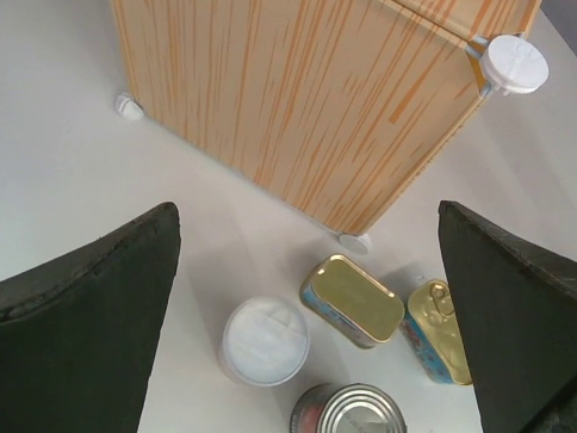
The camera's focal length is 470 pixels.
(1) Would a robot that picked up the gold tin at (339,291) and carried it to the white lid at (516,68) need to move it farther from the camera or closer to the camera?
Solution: closer
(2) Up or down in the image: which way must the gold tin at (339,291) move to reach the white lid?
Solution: up
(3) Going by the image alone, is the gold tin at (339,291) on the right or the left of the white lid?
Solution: left
